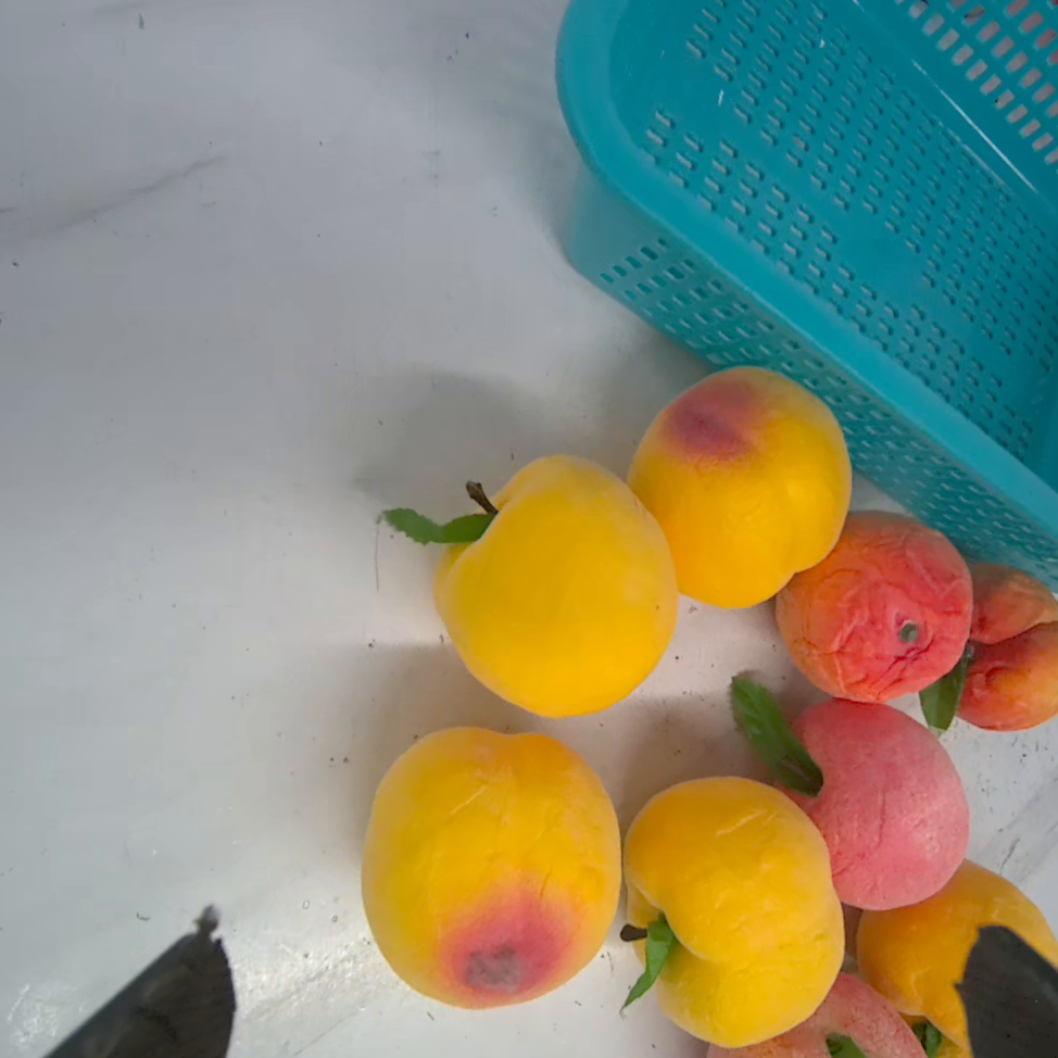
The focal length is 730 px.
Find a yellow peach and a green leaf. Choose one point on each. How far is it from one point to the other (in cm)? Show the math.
Yellow peach: pixel (722, 848), depth ≈ 23.1 cm
Green leaf: pixel (845, 1052), depth ≈ 24.8 cm
Difference in the image plane ≈ 8.4 cm
Depth difference = 24.8 - 23.1 = 1.7 cm
Distance = √(difference in the image plane² + depth difference²) = √(8.4² + 1.7²) = 8.6 cm
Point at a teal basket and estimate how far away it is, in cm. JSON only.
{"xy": [969, 138], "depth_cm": 37.5}
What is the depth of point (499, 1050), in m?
0.263
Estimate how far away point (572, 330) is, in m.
0.285
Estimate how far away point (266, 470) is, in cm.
23.9
